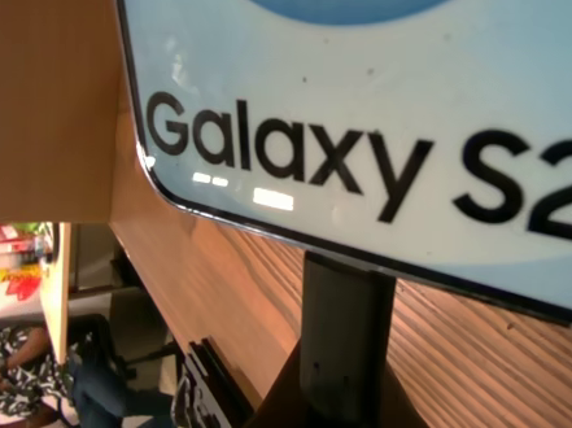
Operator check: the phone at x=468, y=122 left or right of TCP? right
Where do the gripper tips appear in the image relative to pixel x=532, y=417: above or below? above
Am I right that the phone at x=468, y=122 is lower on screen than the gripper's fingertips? no
